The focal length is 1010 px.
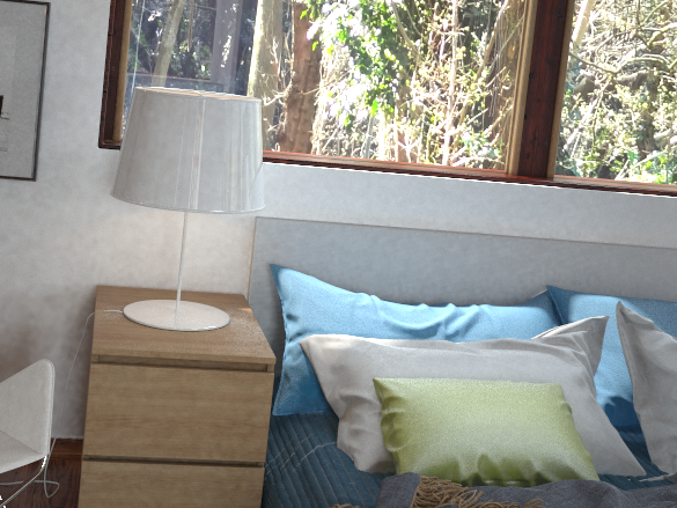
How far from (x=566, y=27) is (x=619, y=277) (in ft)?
2.60

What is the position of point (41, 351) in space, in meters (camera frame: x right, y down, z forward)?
(-0.86, 0.28, 2.91)

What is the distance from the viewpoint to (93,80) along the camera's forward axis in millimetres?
2787

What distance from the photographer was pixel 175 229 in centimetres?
293

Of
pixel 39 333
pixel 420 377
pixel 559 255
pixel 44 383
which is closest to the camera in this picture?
pixel 44 383

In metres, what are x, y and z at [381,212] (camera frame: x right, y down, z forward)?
(0.13, -0.13, 3.05)

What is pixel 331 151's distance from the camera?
123 inches

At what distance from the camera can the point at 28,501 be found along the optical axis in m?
2.67

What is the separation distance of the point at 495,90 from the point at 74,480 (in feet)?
5.62

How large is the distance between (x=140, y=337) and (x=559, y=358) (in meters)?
1.06

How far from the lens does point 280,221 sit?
2.95 meters

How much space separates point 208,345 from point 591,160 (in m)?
1.52

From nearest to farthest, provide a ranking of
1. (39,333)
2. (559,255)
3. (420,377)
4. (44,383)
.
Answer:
(44,383) → (420,377) → (39,333) → (559,255)

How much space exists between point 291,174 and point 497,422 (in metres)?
0.99

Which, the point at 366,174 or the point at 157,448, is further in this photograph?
the point at 366,174

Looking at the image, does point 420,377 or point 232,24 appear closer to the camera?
point 420,377

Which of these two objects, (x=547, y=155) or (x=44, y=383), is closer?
(x=44, y=383)

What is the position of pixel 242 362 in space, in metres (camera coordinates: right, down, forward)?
(-0.23, 0.25, 2.41)

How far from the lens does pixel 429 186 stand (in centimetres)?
307

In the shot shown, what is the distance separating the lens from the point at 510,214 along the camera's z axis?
3.14m

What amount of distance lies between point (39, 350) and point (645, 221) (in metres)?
1.88

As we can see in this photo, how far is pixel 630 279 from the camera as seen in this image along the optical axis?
3.23 m

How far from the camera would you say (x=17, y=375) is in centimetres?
232
